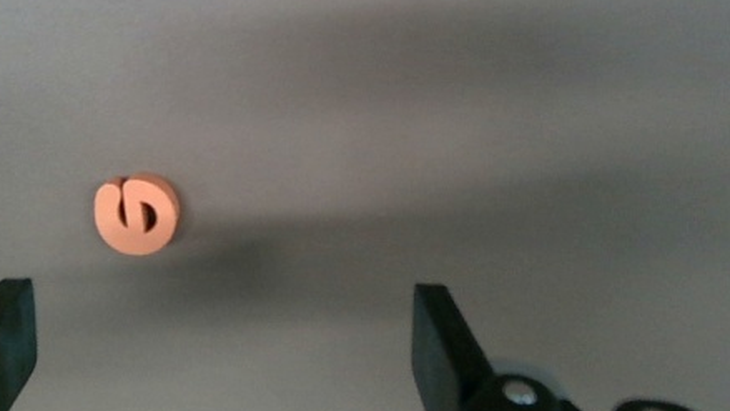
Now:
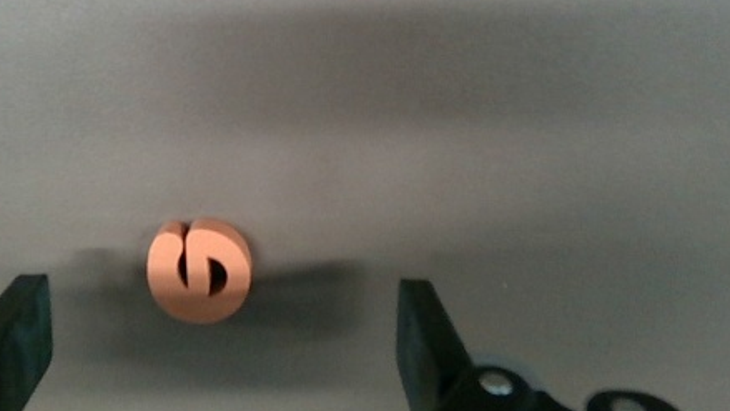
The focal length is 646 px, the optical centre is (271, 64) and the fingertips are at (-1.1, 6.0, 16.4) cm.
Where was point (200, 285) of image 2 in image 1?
[136, 224]
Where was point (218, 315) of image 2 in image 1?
[153, 247]
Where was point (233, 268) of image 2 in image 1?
[162, 210]
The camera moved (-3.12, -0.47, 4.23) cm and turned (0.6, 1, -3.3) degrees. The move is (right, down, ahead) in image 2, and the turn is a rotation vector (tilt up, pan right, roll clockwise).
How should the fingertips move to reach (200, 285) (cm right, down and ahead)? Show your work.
Match in image 1: (136, 224)
Lens distortion: small
Corrected for the turn = (136, 224) rotated by (-0.6, -1, 3.3) degrees = (115, 223)
Parallax in x = 115 - 200 = -85 px
Pixels from centre = 115 - 271 = -156 px
Depth = (focal length · move right - pixels from centre · move ahead) / parallax = (646 · (-3.12) - (-156) · 4.23) / (-85) = (-2015.52 - (-659.88)) / (-85) = -1355.64 / (-85) = 15.9 cm
Right of the camera = (x - centre x) · depth / focal length = (200 - 271) · 15.9 / 646 = -1.7 cm
Down from the camera = (y - centre y) · depth / focal length = (285 - 64) · 15.9 / 646 = 5.4 cm
From the fingertips = (right, down, depth) - fingertips = (-1.7, 5.4, 15.9) - (-1.1, 6.0, 16.4) = (-0.6, -0.6, -0.5) cm
Between the fingers? yes
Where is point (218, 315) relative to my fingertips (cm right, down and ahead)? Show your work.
Match in image 1: (153, 247)
Lens distortion: small
Corrected for the turn = (153, 247) rotated by (-0.6, -1, 3.3) degrees = (130, 248)
Parallax in x = 130 - 218 = -88 px
Pixels from centre = 130 - 271 = -141 px
Depth = (focal length · move right - pixels from centre · move ahead) / parallax = (646 · (-3.12) - (-141) · 4.23) / (-88) = (-2015.52 - (-596.43)) / (-88) = -1419.09 / (-88) = 16.1 cm
Right of the camera = (x - centre x) · depth / focal length = (218 - 271) · 16.1 / 646 = -1.3 cm
Down from the camera = (y - centre y) · depth / focal length = (315 - 64) · 16.1 / 646 = 6.3 cm
From the fingertips = (right, down, depth) - fingertips = (-1.3, 6.3, 16.1) - (-1.1, 6.0, 16.4) = (-0.2, 0.3, -0.3) cm
Between the fingers? yes
